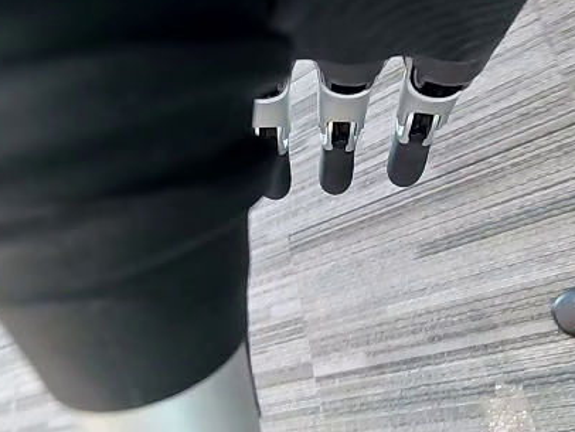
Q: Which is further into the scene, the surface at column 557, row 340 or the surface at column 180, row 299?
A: surface at column 557, row 340
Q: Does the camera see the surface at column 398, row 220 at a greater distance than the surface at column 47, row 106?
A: Yes.
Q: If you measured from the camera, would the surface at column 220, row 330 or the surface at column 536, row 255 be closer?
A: surface at column 220, row 330
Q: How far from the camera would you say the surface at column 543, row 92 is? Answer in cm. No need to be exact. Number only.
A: 56
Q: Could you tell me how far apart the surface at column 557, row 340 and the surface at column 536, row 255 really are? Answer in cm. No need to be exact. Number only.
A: 11
